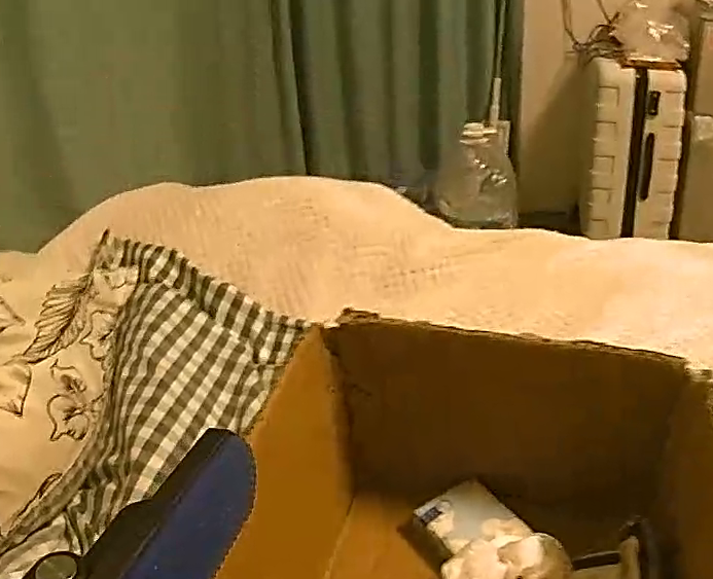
camera-to-spot at (x=515, y=109) distance (centimeters): 213
lens-to-spot at (x=495, y=466) distance (centimeters): 40
the spot at (x=403, y=73) depth value (centimeters): 221
